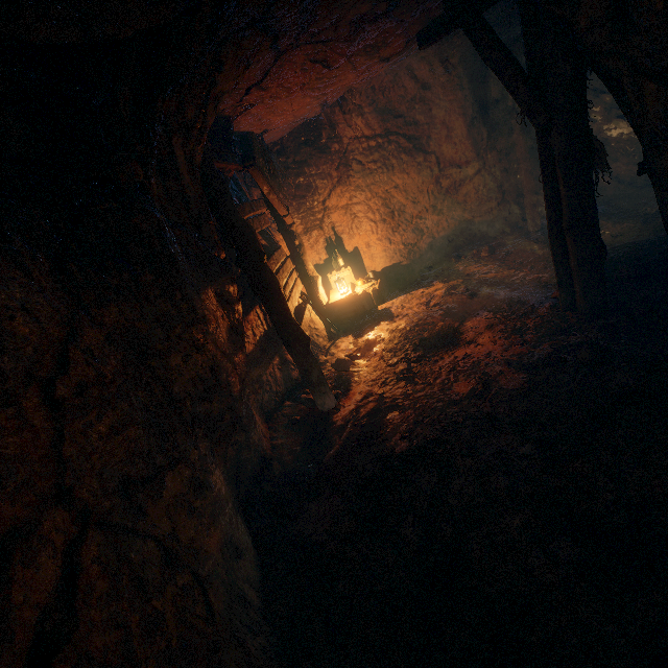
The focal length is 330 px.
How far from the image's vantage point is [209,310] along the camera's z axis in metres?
3.90

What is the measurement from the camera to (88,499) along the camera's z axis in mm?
2021

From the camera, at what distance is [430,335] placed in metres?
6.04

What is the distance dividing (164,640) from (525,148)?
10145 millimetres

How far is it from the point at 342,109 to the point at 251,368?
20.4 feet

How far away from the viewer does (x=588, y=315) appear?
15.5 feet

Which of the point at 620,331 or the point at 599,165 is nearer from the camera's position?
the point at 599,165

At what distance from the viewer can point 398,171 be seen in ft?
27.7

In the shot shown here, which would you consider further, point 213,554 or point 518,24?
point 518,24

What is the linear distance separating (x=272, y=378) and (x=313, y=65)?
4705 mm

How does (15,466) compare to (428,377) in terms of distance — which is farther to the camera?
(428,377)

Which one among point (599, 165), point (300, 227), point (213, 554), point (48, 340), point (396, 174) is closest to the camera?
point (48, 340)

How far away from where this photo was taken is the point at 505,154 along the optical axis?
8328 mm

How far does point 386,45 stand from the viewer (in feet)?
16.3

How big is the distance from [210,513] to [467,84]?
30.9 ft

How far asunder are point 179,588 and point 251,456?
2.21 m

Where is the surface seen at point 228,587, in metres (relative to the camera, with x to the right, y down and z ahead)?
(-0.91, 2.17, 2.86)

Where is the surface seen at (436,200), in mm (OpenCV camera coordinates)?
(2763, -3577, 8977)

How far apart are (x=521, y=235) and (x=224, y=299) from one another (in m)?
8.03

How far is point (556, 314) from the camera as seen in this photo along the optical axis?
505cm

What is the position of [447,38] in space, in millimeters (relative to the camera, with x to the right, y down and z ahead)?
(2099, -5485, 6191)

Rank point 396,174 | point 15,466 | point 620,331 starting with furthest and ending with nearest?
point 396,174
point 620,331
point 15,466

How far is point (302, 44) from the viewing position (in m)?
4.02
